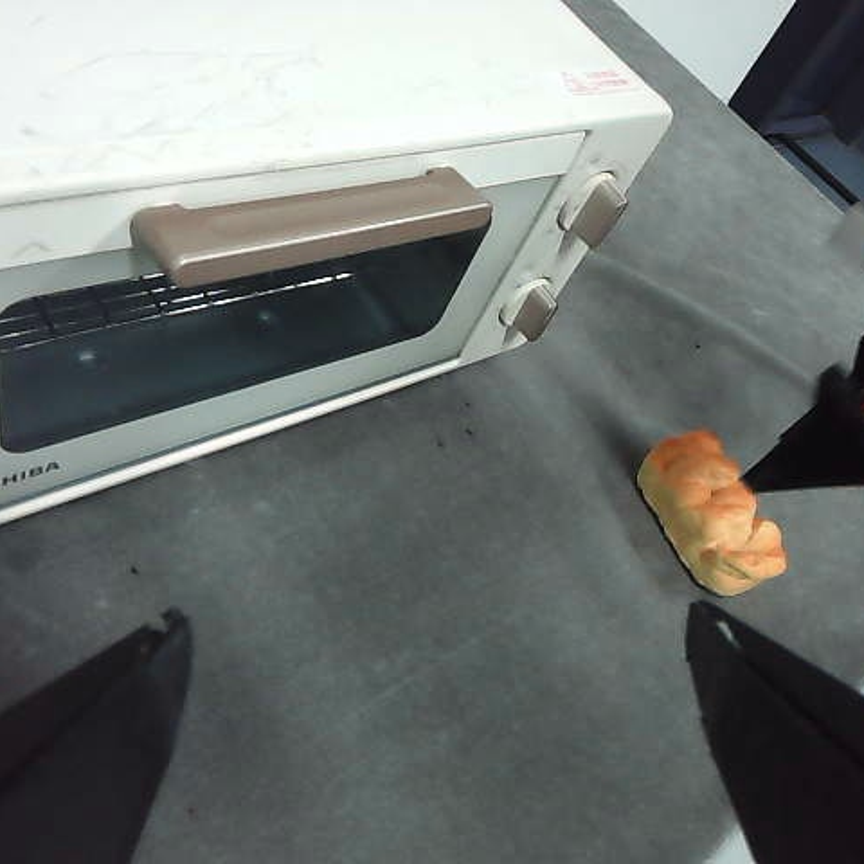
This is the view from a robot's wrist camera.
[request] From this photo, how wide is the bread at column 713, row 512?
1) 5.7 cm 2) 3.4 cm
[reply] 1
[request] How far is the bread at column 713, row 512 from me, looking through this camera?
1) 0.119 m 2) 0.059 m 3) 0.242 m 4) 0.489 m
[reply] 4
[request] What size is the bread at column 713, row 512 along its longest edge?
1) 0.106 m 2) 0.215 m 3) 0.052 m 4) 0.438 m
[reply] 1
